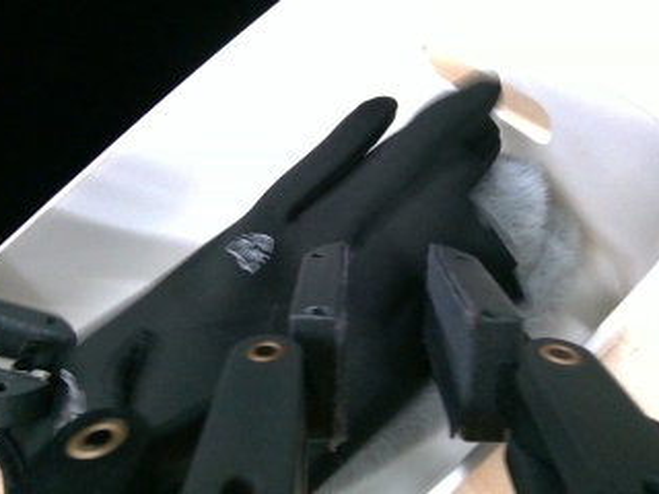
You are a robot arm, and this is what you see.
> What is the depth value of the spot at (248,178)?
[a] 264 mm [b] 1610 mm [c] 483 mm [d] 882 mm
a
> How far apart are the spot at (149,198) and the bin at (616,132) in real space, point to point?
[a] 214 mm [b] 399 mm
a
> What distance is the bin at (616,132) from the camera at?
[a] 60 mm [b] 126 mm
b
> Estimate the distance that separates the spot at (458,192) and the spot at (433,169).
12 mm
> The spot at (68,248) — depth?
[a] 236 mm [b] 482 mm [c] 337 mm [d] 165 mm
a
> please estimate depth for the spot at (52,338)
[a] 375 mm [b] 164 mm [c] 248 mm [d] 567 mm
b
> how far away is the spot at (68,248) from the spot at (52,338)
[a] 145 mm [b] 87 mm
b
